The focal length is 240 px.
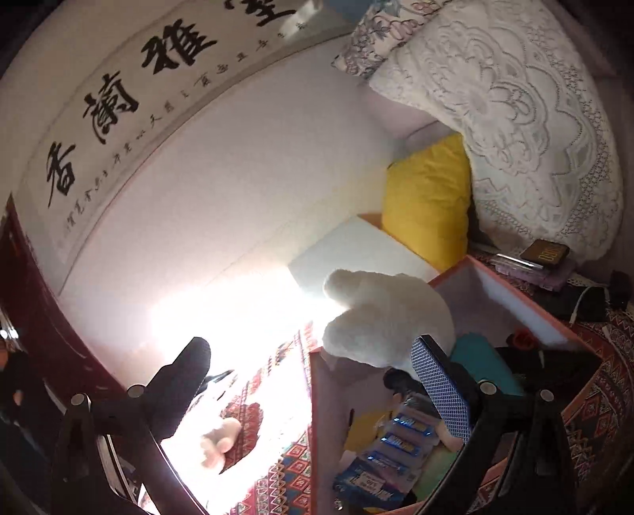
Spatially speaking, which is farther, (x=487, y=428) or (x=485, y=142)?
(x=485, y=142)

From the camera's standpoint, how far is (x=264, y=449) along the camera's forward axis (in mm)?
419

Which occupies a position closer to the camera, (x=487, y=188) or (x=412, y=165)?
(x=487, y=188)

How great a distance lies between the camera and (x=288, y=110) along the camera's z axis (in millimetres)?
709

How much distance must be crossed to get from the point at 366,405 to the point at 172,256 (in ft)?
2.53

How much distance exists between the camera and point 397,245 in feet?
2.08

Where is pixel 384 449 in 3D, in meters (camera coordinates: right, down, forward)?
(0.083, 0.206, 0.213)

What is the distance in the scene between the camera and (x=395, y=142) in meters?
0.77

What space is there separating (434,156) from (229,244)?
26.87 inches

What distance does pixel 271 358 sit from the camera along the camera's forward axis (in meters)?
0.76

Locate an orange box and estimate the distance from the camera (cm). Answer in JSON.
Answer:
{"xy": [515, 293], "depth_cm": 23.3}

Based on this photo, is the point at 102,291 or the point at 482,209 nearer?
the point at 482,209

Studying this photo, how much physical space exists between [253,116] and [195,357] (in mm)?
839

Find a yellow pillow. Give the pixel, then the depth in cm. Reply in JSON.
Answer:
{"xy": [428, 197], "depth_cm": 52.9}

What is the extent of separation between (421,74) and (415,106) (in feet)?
0.35

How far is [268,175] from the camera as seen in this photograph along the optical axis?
76.0cm

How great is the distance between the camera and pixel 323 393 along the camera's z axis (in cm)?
36.0

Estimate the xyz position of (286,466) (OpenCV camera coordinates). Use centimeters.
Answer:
(-4.7, 37.8, 35.1)

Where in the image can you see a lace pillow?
(534, 118)

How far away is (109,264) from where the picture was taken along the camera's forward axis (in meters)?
0.74

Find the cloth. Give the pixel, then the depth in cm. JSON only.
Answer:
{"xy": [287, 428], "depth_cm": 44.6}
